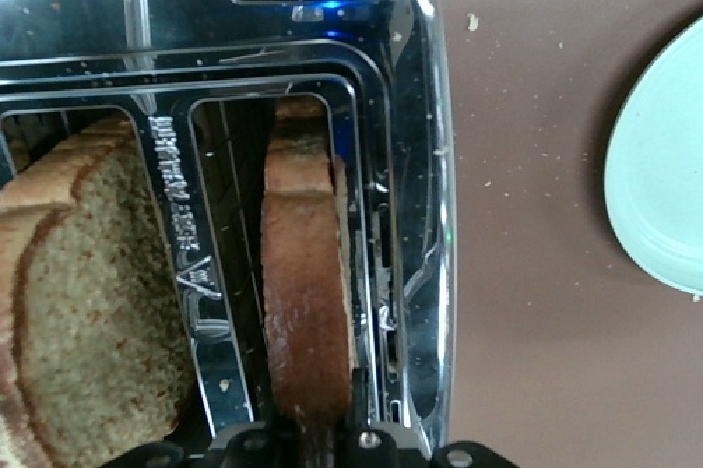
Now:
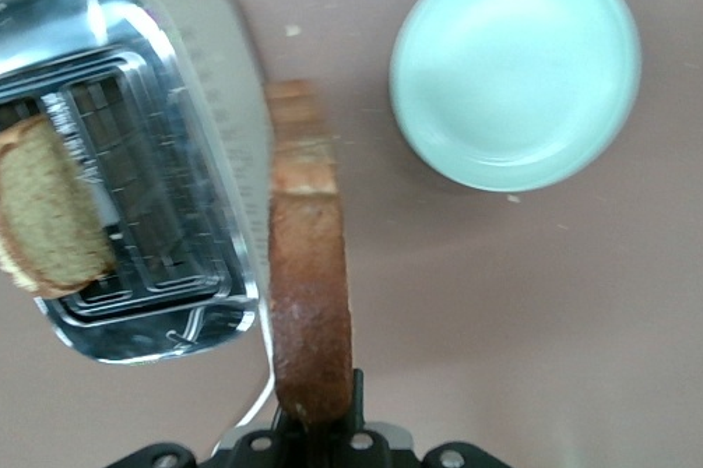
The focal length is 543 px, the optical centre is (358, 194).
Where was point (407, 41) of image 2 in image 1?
[650, 73]
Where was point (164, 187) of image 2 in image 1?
hidden
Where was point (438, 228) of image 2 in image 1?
[586, 319]
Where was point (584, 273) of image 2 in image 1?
out of view
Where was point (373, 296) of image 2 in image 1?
[474, 388]
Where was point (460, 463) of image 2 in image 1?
on the gripper
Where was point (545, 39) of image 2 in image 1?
out of view
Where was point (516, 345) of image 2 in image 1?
[632, 463]
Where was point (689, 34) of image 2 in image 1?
out of view
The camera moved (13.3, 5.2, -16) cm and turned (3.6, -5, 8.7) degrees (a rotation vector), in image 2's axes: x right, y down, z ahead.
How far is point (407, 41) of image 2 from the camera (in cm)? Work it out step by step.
In image 1: (650, 73)
Lens distortion: small
Without the rotation = (650, 73) rotated by (-3.6, 5, -8.7) degrees = (689, 55)
Disparity in x = 689 - 407 = 282 px
Pixels from centre = 689 - 358 = 331 px
Depth = (focal length · move right - pixels from centre · move ahead) / disparity = (543 · 13.3 - 331 · (-16)) / 282 = (7221.9 - (-5296)) / 282 = 12517.9 / 282 = 44.4 cm
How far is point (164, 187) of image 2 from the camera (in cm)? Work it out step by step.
In image 1: hidden, so can't triangulate
Depth by eye ≈ 32.9 cm
